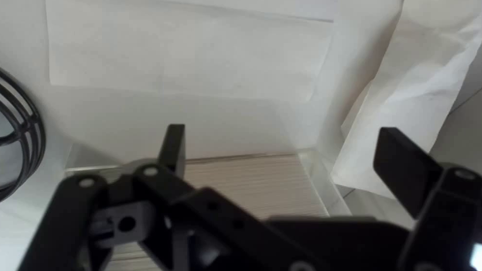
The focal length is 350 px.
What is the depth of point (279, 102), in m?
0.35
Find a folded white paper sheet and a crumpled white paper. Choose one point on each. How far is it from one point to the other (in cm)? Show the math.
Folded white paper sheet: pixel (185, 48), depth: about 30.6 cm
Crumpled white paper: pixel (428, 57), depth: about 30.1 cm
Gap in the image plane: about 20.6 cm
Depth gap = 30.6 - 30.1 = 0.5 cm
Straight-line distance = sqrt(gap in the image plane^2 + depth gap^2) = sqrt(20.6^2 + 0.5^2) = 20.6 cm
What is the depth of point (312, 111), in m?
0.36
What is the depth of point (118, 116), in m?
0.34
